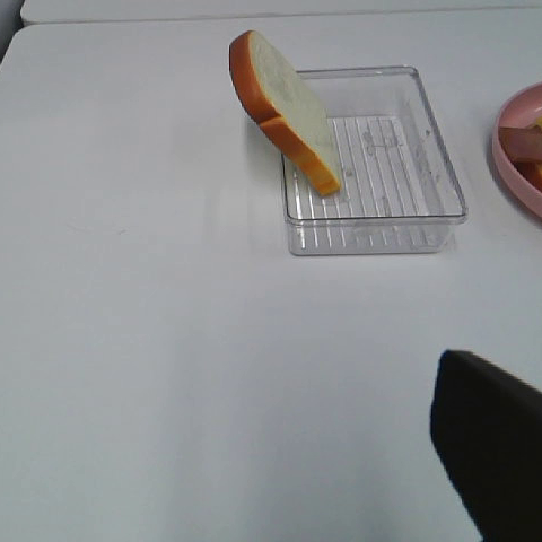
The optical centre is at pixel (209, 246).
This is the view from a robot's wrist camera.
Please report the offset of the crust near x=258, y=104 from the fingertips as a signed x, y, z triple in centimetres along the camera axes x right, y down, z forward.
3.7, -13.9, 29.9
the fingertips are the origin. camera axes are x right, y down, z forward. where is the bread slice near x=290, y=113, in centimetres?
6.6, -13.9, 32.7
